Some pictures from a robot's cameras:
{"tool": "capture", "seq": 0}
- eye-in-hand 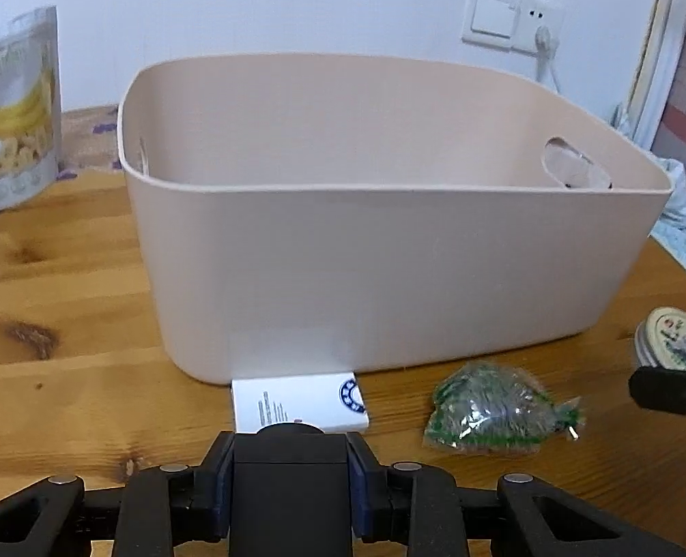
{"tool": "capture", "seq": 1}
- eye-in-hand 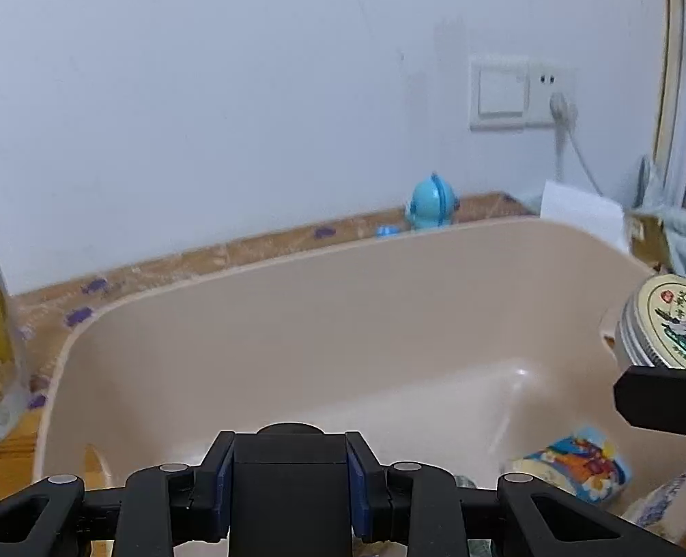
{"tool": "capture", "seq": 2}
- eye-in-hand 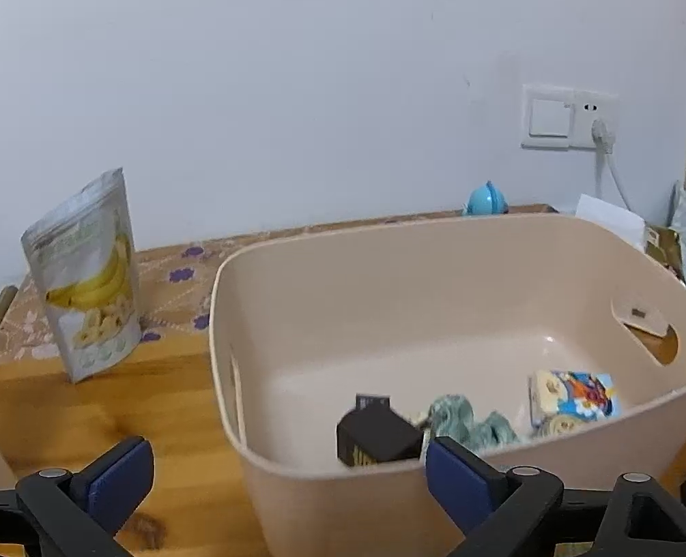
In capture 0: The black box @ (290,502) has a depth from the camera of 4.5 in.
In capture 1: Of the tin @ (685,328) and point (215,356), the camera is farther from point (215,356).
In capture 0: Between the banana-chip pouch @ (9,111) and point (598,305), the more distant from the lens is the banana-chip pouch @ (9,111).
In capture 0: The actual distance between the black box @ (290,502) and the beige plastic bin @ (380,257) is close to 4.2 in.
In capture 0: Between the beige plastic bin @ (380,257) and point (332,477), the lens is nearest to point (332,477).
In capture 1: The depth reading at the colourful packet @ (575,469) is 9.9 in.
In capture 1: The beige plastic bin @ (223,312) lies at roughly 10.3 in from the camera.
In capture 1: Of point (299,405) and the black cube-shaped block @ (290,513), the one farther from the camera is point (299,405).
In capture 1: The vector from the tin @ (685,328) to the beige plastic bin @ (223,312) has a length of 8.4 in.
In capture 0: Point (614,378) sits 11.4 in from the camera.
